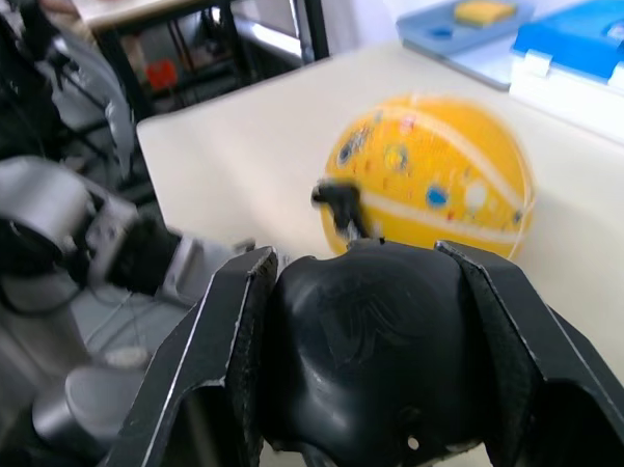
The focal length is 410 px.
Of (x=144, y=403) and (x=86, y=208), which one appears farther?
(x=86, y=208)

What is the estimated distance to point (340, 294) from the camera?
0.074 metres

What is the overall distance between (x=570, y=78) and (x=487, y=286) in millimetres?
553

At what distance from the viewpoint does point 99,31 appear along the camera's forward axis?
1.191 m

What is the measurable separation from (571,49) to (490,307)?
1.822 ft

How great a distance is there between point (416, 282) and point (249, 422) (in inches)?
1.48

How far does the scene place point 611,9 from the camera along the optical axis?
0.527m

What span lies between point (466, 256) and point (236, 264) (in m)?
0.047

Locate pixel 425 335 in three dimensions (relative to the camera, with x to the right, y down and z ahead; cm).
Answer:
(1.9, 1.7, 6.9)

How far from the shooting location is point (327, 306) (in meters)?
0.073

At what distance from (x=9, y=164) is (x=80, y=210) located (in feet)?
0.192

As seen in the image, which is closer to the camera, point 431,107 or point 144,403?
point 144,403

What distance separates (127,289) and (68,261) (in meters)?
0.047

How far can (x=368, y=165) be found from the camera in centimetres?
28.6

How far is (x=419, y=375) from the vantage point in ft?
0.216

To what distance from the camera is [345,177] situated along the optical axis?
298 millimetres

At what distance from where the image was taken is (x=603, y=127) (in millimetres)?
487

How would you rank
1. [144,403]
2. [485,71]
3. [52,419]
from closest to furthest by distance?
[144,403]
[52,419]
[485,71]

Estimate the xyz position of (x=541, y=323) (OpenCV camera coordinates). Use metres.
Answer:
(0.036, 0.014, 0.062)

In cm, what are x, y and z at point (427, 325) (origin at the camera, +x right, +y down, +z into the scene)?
(2.0, 1.6, 7.0)

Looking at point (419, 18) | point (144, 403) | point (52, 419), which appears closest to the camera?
point (144, 403)

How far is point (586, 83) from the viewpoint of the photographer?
1.575ft

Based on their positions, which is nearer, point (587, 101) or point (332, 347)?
point (332, 347)
